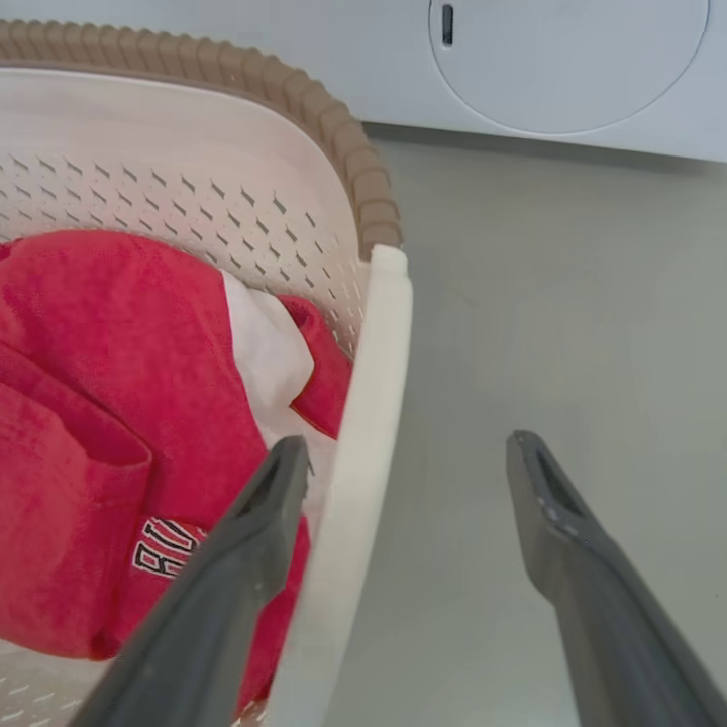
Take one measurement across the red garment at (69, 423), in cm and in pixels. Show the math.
Physical span ≈ 16.5 cm
Endpoints: (20, 644), (113, 234)
Span in the image = √((113 - 20)² + (644 - 234)²) = 420 px
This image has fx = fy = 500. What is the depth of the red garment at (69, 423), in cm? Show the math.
Depth = focal length · physical span / span in the image = 500 · 16.5 / 420 = 19.6 cm
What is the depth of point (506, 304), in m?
0.272
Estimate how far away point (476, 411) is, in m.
0.262
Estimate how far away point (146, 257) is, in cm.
20.3
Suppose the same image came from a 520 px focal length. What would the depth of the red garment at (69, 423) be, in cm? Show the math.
Depth = focal length · physical span / span in the image = 520 · 16.5 / 420 = 20.4 cm
